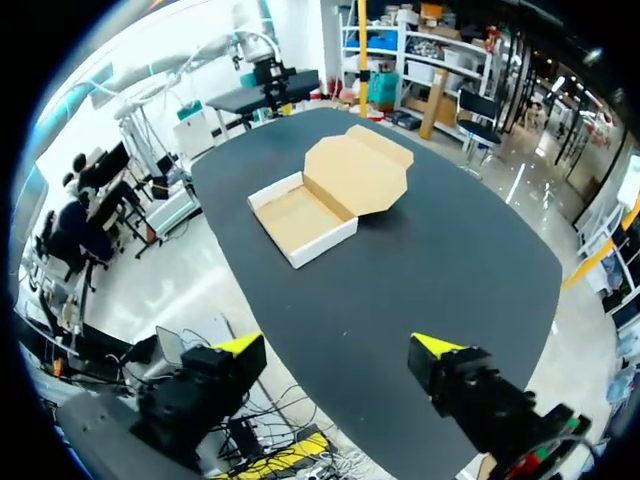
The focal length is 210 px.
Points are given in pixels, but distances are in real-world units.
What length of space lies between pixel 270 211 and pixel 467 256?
439 mm

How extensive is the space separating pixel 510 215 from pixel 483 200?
102mm

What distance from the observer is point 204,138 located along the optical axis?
6.903ft

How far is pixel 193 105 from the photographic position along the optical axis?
1.64 metres

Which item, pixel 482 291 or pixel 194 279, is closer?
pixel 482 291

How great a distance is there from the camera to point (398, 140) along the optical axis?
0.63 metres

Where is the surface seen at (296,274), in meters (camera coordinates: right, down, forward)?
(-0.068, 0.031, 0.367)

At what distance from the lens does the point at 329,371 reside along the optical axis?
0.28 meters

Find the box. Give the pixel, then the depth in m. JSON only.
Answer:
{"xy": [301, 214], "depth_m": 0.439}

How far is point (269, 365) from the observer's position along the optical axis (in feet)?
2.93

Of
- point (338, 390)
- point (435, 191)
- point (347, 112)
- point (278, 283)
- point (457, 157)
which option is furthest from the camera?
point (457, 157)

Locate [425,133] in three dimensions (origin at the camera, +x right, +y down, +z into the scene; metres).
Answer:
(1.109, -1.506, 2.066)

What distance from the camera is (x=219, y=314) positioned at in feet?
3.31

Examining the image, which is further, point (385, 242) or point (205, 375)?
point (385, 242)

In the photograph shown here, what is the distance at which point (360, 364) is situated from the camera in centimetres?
28.3

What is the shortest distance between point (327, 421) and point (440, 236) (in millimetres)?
932

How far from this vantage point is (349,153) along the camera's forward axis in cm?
42.5

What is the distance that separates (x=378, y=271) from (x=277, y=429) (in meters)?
0.89
